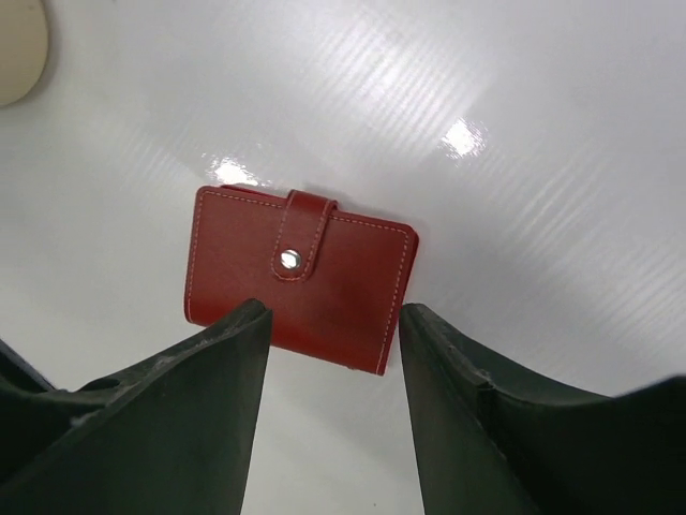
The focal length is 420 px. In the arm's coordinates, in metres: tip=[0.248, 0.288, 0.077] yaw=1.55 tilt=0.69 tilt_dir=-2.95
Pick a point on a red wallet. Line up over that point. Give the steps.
Red wallet: pixel (327, 267)
Going straight down, the gripper lands at: (350, 285)
Offset right in the picture ≈ -0.011 m
Offset up in the picture ≈ 0.008 m
Picture right, in the arm's axes = (cos(yaw), sin(yaw)) = (cos(1.55), sin(1.55)) = (0.021, 1.000)
Picture up, in the arm's axes = (-sin(yaw), cos(yaw)) = (-1.000, 0.021)
Move = offset right · picture right + offset up · picture up = -0.011 · (0.021, 1.000) + 0.008 · (-1.000, 0.021) = (-0.008, -0.011) m
Target = tip + move = (0.248, 0.288) + (-0.008, -0.011) = (0.240, 0.277) m
Distance to move = √((-0.008)² + (-0.011)²) = 0.014 m
Lined up already (within 0.02 m)? 0.014 < 0.02, so yes
